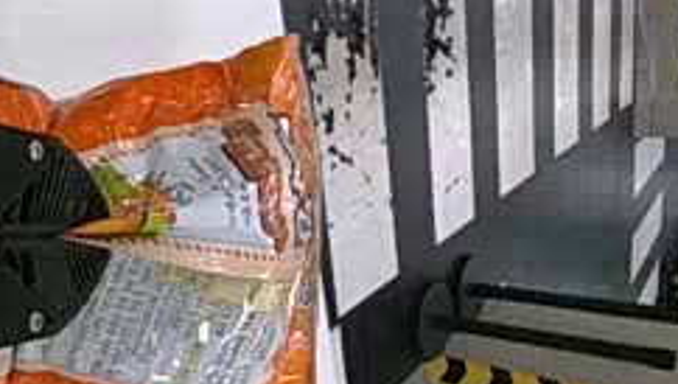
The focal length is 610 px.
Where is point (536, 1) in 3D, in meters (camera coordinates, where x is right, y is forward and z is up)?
(1.048, 3.398, 1.016)

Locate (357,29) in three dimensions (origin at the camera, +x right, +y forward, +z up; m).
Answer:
(0.053, 1.978, 0.514)

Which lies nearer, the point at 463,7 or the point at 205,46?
the point at 205,46

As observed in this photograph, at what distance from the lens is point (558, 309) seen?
9.842 ft

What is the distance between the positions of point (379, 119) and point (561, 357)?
49.29 inches

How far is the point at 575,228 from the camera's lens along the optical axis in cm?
441.9

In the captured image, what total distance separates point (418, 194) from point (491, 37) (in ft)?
3.15

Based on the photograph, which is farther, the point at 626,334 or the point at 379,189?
the point at 626,334

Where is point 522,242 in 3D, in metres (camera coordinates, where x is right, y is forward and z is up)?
(1.022, 3.472, -0.289)

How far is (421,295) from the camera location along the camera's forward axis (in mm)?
2457

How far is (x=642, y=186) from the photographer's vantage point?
6594 mm

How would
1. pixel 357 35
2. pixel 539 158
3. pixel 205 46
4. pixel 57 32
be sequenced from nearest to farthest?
pixel 57 32 → pixel 205 46 → pixel 357 35 → pixel 539 158

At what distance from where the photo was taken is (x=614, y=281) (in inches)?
228.25

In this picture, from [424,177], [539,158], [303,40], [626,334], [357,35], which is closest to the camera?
[303,40]

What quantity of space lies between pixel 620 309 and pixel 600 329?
1.489ft

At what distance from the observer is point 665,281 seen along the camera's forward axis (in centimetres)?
869.6

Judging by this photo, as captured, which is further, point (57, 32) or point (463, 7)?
point (463, 7)

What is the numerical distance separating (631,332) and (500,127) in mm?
1119

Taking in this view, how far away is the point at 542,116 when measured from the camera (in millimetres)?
3597

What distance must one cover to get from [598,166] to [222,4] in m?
4.87

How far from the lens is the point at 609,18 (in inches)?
187.83

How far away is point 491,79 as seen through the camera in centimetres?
292.7

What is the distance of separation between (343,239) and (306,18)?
690 millimetres
